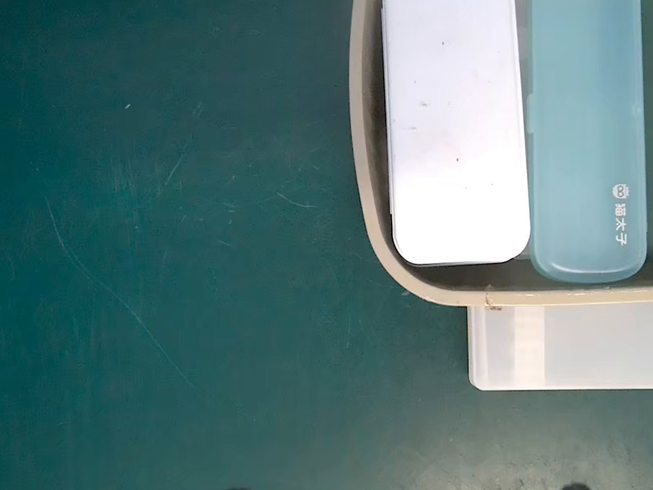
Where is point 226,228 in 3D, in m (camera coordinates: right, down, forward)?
(-0.074, -0.012, 0.354)

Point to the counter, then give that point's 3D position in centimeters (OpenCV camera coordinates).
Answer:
(141, 237), at (-14.1, -0.6, 37.1)

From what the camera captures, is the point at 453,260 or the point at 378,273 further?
the point at 378,273

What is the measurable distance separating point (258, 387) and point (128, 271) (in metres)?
0.136

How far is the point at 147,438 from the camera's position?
1.174 ft

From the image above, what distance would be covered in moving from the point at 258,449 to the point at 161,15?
0.341 metres

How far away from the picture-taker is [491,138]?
9.99 inches

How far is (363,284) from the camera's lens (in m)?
0.323

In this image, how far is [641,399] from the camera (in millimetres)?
270

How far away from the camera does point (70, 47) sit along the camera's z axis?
405mm

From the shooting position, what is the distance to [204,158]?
1.196ft

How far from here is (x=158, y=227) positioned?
14.51 inches

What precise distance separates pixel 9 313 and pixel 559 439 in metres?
0.441

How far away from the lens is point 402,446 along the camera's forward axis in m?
0.309

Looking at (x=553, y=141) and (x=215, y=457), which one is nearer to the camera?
(x=553, y=141)

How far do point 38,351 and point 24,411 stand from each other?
44 mm

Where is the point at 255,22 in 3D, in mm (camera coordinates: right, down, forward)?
(-55, -173, 364)

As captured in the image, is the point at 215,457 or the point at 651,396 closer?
the point at 651,396
